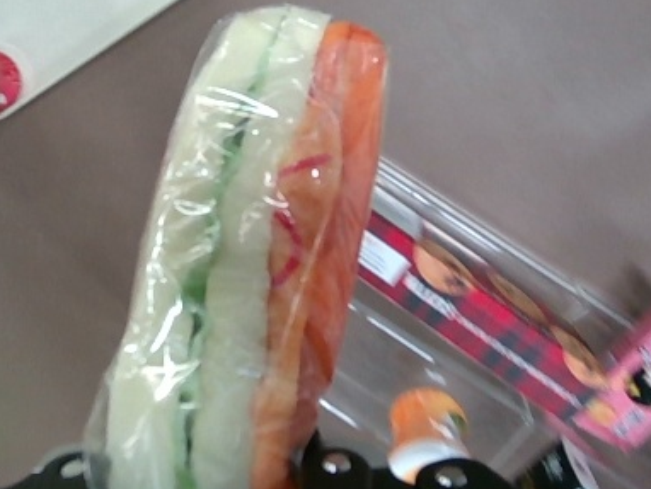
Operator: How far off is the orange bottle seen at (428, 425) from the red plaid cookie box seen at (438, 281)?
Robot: 8.9 cm
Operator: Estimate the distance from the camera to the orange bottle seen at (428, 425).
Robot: 40.8 cm
